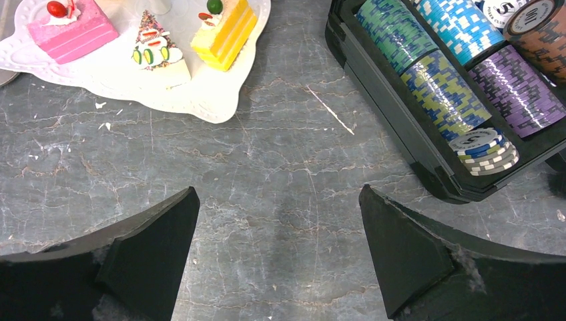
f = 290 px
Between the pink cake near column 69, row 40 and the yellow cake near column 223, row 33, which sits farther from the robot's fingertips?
the pink cake
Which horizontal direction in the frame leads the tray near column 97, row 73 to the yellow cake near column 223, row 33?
right
